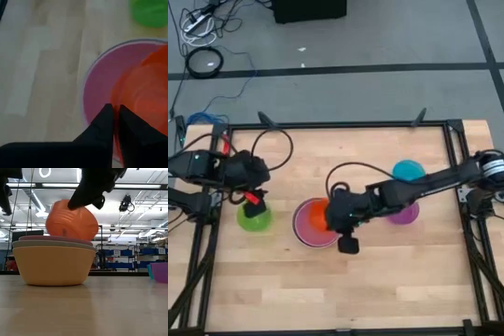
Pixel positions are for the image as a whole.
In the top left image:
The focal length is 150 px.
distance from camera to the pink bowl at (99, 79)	21.1 centimetres
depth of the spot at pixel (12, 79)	31.5 centimetres
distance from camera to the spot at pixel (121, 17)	32.1 centimetres
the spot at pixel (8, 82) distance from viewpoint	31.3 centimetres
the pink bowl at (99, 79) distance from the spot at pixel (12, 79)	19.4 centimetres
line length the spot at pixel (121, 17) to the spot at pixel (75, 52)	12.6 centimetres
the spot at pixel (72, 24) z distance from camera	33.9 centimetres
